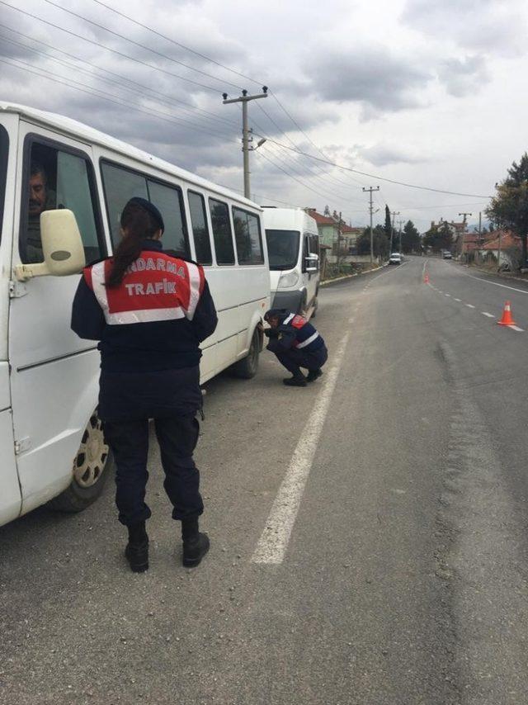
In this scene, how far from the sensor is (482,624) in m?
2.74

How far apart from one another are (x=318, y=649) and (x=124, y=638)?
897 mm

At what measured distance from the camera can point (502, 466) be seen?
4.77m

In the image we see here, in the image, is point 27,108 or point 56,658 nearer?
point 56,658

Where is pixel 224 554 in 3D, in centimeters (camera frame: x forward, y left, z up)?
(338, 23, -120)

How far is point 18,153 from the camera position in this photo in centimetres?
302

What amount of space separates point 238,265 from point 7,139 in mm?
4342

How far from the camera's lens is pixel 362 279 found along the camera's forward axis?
45.7 metres

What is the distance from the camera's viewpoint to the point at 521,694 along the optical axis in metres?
2.30

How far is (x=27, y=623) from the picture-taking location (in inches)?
108

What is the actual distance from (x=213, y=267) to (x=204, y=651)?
431 cm

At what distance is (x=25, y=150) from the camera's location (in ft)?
10.0

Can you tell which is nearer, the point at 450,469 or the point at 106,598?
the point at 106,598

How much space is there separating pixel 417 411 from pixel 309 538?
3280 millimetres

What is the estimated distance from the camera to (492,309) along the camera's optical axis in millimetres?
18375

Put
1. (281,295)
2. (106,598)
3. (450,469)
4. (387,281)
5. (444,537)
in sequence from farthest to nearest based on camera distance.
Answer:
(387,281)
(281,295)
(450,469)
(444,537)
(106,598)

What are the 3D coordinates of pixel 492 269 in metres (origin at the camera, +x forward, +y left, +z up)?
(63.47, -25.54, 9.28)

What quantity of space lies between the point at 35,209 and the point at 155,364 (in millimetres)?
1100

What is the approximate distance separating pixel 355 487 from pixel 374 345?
7188 mm

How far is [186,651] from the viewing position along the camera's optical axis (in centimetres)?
254

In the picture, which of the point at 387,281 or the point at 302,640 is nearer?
the point at 302,640

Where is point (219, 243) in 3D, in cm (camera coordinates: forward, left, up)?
(651, 52, 126)

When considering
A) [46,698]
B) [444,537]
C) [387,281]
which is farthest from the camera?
[387,281]
